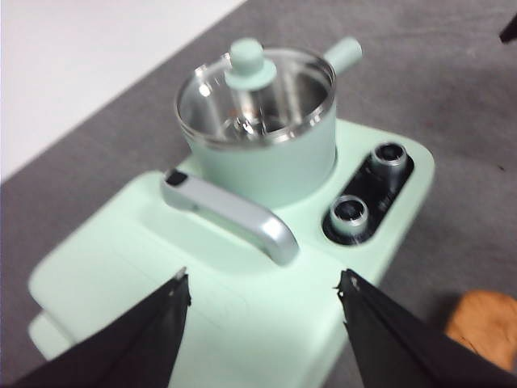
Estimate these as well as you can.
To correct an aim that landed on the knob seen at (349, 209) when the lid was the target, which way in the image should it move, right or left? left
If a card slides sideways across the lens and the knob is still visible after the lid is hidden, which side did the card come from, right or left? left
